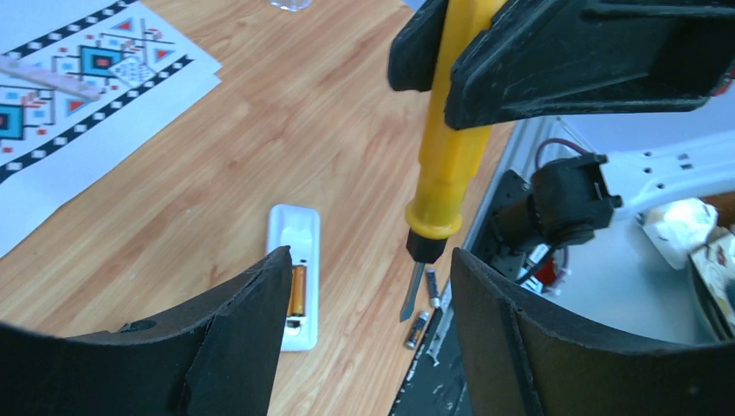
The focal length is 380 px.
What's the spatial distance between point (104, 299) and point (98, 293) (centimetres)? 0.6 cm.
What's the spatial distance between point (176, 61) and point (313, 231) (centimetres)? 22.1 cm.
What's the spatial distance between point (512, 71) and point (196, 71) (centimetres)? 38.4 cm.
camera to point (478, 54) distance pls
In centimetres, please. 7.7 cm.
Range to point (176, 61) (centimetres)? 37.3 cm.
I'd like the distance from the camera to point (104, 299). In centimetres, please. 27.9 cm.
